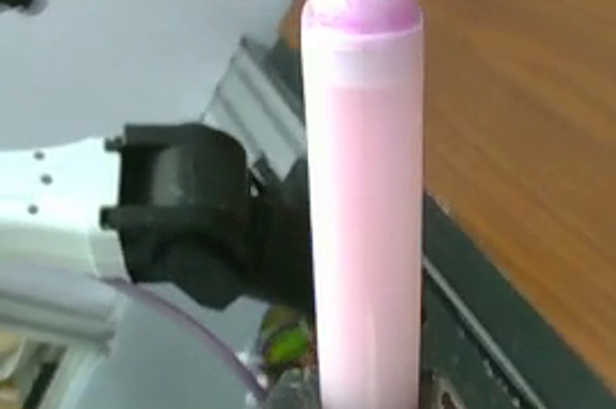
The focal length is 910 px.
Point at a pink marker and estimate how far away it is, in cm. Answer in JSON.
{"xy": [359, 17], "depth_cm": 9.8}
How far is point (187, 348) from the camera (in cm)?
71.5
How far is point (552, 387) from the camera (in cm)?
41.5
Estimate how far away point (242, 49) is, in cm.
77.1
